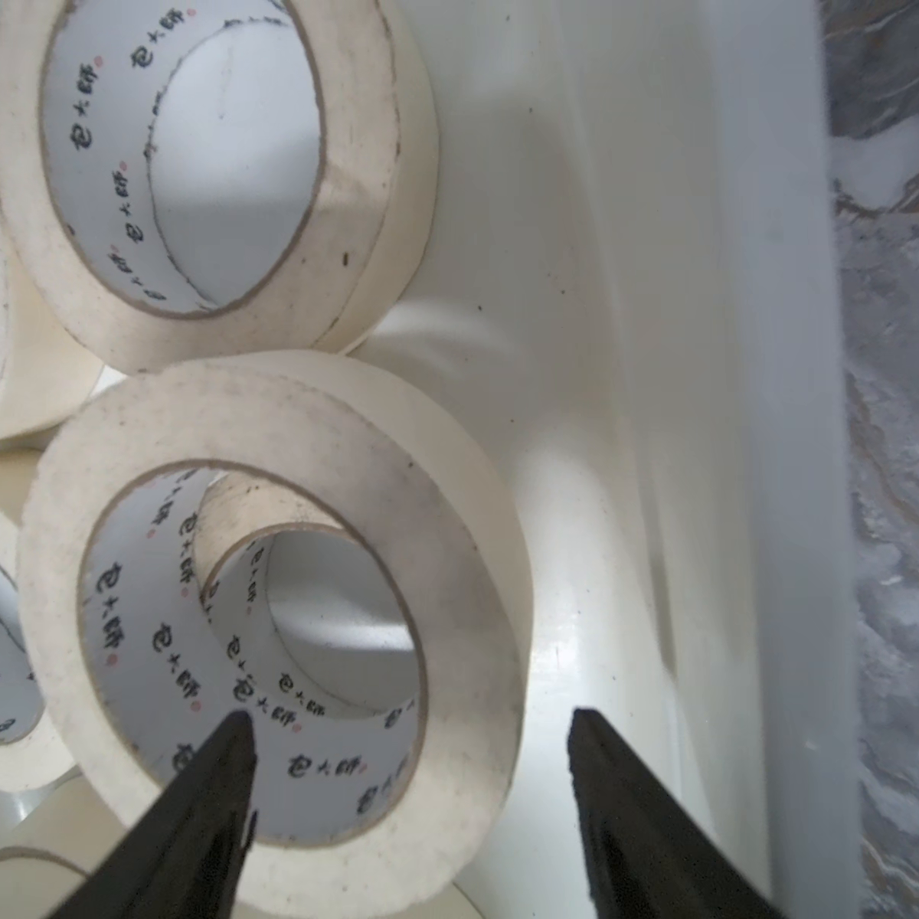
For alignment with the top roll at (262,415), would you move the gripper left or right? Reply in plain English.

With respect to the fingers, the top roll at (262,415) is located on the left.

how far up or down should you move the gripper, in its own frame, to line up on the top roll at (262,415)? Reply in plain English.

For the arm to point straight at the top roll at (262,415), its up/down shift in the gripper frame is 5.3 centimeters up.

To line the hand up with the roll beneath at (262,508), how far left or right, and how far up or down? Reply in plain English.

In the wrist camera view, aligning the jaws with the roll beneath at (262,508) takes a move of 4.1 centimeters to the left and 1.5 centimeters up.

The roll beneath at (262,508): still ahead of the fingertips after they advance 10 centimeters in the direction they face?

Nope.

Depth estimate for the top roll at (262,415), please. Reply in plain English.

Seen from the camera, the top roll at (262,415) lies at a depth of 8.9 centimeters.

